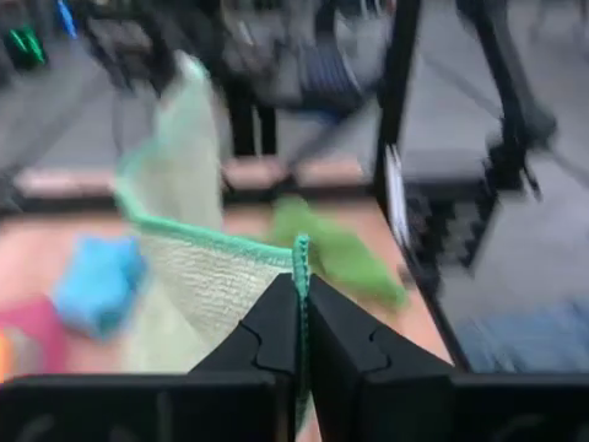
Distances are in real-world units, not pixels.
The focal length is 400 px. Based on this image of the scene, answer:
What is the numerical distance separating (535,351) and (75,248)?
0.820m

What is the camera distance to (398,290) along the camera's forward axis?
1.827 ft

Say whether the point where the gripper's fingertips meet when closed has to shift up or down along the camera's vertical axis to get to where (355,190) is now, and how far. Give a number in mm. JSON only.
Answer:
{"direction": "up", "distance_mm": 78}

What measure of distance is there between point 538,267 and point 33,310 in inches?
78.78

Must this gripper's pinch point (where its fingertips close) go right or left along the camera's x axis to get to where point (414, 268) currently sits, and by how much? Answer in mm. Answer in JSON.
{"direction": "right", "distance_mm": 182}

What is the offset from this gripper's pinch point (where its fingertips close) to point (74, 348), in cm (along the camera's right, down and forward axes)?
(-28.9, 14.6, 38.3)

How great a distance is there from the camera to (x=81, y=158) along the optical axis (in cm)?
246.9

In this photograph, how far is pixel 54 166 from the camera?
2.392m

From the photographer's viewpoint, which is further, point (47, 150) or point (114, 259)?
point (47, 150)

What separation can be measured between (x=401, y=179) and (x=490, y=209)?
20.6 cm

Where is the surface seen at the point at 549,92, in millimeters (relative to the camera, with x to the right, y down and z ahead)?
(2146, -1086, 3528)

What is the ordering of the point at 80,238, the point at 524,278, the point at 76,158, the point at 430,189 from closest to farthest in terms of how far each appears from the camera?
1. the point at 80,238
2. the point at 430,189
3. the point at 524,278
4. the point at 76,158

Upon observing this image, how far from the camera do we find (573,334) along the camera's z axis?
0.755 meters

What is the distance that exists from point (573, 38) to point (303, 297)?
521.6cm

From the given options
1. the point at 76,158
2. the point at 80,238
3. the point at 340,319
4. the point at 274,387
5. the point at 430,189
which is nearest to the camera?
the point at 274,387

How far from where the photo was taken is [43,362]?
1.398ft

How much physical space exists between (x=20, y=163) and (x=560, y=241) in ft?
10.216

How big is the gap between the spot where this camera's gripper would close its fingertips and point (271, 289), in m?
0.018

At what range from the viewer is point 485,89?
11.126 feet

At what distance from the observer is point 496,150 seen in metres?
0.753

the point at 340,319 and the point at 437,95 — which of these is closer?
the point at 340,319

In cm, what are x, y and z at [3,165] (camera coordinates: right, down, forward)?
(-187.8, -36.1, 239.6)

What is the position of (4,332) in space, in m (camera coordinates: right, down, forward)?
(-0.338, 0.130, 0.432)

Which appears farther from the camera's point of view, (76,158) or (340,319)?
(76,158)

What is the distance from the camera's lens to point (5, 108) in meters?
3.126

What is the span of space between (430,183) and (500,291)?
3.878 feet

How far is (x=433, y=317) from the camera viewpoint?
55.7cm
